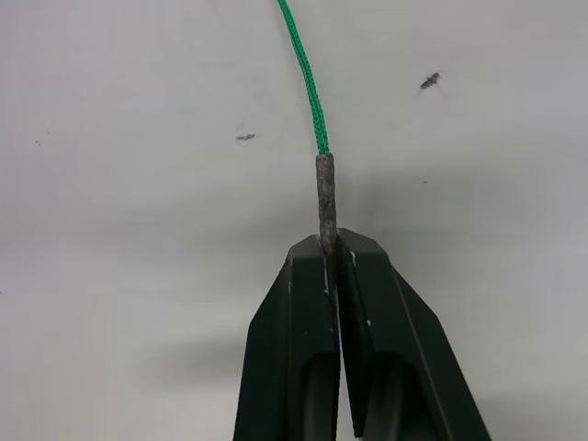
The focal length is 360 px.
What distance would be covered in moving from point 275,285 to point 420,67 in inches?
3.13

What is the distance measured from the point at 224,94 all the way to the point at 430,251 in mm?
77

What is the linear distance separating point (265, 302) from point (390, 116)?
68 millimetres

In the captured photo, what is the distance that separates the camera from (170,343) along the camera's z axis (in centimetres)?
10.2

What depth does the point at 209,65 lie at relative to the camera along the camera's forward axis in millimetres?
111

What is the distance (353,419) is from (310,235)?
0.159ft

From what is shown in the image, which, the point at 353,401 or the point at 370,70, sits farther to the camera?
the point at 370,70

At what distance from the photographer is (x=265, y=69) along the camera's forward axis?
0.358ft

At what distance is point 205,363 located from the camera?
0.099 m

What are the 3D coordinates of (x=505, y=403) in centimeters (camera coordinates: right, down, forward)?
(5.5, 4.8, 9.1)

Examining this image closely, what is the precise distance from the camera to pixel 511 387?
0.092 metres

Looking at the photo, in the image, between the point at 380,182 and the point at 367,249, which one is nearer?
the point at 367,249

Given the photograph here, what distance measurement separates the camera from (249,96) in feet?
0.360

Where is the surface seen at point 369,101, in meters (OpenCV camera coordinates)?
(0.022, -0.034, 0.107)

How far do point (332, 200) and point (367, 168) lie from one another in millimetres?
17

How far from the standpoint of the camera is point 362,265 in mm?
73

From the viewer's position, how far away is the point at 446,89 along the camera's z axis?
10.7 centimetres

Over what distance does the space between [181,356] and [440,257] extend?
0.255 feet

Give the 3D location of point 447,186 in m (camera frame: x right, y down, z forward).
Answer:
(0.045, -0.009, 0.104)

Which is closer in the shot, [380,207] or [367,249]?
[367,249]

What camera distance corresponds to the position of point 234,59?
0.361 feet
